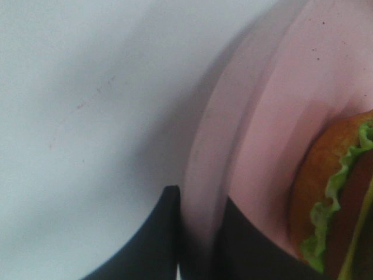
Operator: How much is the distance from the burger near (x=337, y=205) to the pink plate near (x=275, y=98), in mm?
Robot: 56 mm
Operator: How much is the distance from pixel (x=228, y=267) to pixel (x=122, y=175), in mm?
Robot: 103 mm
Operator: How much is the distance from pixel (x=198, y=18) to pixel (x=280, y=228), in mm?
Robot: 120 mm
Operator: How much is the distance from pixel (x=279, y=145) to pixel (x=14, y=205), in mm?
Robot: 131 mm
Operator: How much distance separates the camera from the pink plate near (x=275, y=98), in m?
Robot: 0.14 m
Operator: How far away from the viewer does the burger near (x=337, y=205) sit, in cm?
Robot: 13 cm
